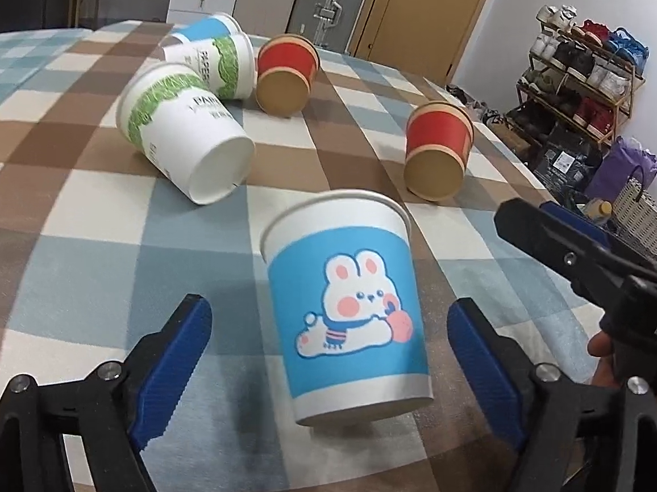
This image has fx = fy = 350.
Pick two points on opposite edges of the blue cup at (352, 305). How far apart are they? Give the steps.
True size ≈ 5.6 cm
Edge pixels: (275, 318), (417, 295)
Size in pixels = √((417 - 275)² + (318 - 295)²) = 144 px
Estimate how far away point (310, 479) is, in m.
0.11
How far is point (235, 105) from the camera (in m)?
0.34
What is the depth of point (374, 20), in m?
2.23
